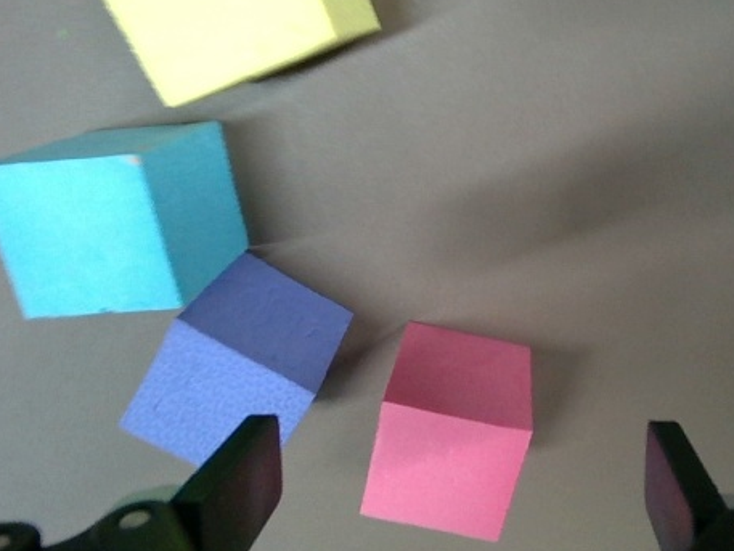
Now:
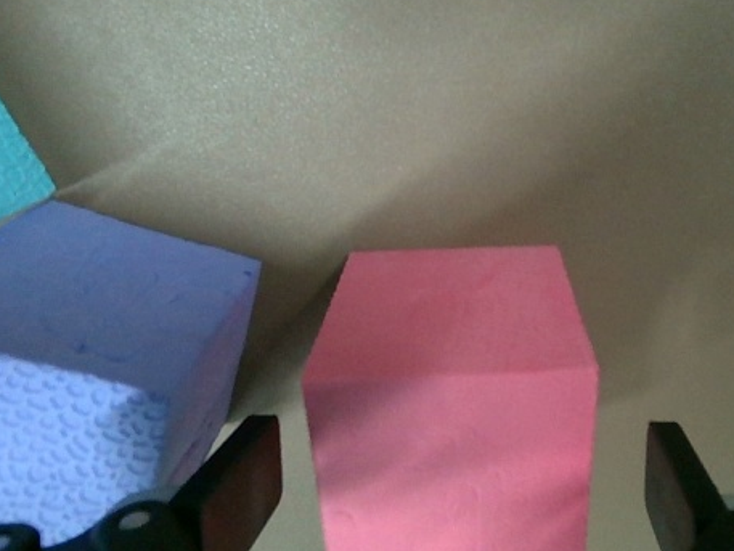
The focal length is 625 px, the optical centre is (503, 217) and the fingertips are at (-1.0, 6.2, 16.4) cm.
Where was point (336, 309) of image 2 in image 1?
[399, 362]
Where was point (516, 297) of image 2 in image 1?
[499, 378]
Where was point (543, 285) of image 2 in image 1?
[516, 373]
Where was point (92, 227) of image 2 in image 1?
[267, 274]
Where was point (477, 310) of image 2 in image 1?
[477, 381]
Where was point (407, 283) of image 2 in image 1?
[440, 352]
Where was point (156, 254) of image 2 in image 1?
[301, 299]
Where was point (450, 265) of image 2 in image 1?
[467, 346]
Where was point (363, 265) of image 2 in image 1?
[416, 333]
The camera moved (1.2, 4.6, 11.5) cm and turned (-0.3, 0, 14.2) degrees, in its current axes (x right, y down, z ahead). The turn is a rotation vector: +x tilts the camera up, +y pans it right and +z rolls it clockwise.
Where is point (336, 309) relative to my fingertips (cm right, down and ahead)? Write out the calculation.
Match in image 1: (399, 362)
Lens distortion: small
Without the rotation = (399, 362) rotated by (0.3, 0, -14.2) degrees = (437, 380)
Parallax in x = 437 - 336 = 101 px
Pixels from centre = 437 - 503 = -66 px
Depth = (focal length × move right - pixels from centre × move ahead) / parallax = (625 × 1.2 - (-66) × 11.5) / 101 = (750 - (-759)) / 101 = 1509 / 101 = 14.9 cm
Right of the camera = (x - centre x) × depth / focal length = (336 - 503) × 14.9 / 625 = -4.0 cm
Down from the camera = (y - centre y) × depth / focal length = (309 - 217) × 14.9 / 625 = 2.2 cm
From the fingertips = (right, down, depth) - fingertips = (-4.0, 2.2, 14.9) - (-1.0, 6.2, 16.4) = (-3.0, -4.0, -1.5) cm
If I closed now, would that point be between the fingertips? no
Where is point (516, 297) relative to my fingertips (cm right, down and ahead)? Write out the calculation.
Match in image 1: (499, 378)
Lens distortion: small
Without the rotation = (499, 378) rotated by (0.3, 0, -14.2) degrees = (538, 371)
Parallax in y = 371 - 297 = 74 px
Pixels from centre = 371 - 217 = 154 px
Depth = (focal length × move down - pixels from centre × move ahead) / parallax = (625 × 4.6 - 154 × 11.5) / 74 = (2875 - 1771) / 74 = 1104 / 74 = 14.9 cm
Right of the camera = (x - centre x) × depth / focal length = (516 - 503) × 14.9 / 625 = 0.3 cm
Down from the camera = (y - centre y) × depth / focal length = (297 - 217) × 14.9 / 625 = 1.9 cm
From the fingertips = (right, down, depth) - fingertips = (0.3, 1.9, 14.9) - (-1.0, 6.2, 16.4) = (1.3, -4.3, -1.5) cm
If I closed now, would that point be between the fingertips? no
